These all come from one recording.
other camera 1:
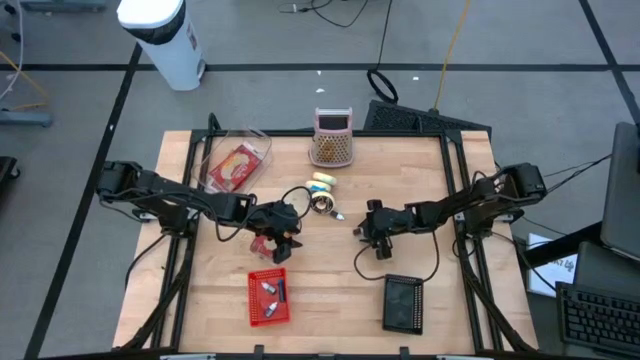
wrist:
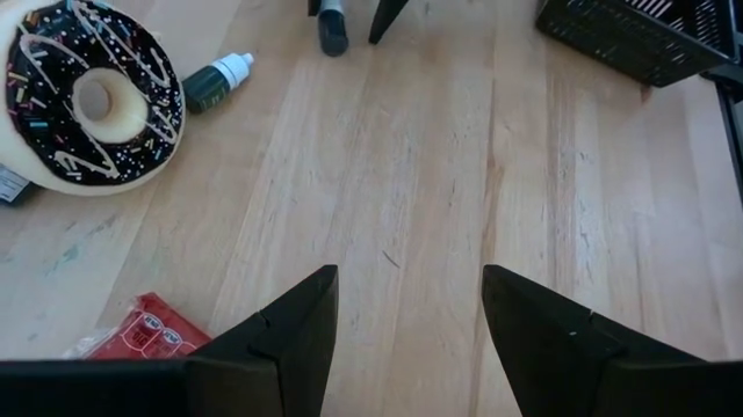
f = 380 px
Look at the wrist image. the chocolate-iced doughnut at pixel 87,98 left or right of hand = left
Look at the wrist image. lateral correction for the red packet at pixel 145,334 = left
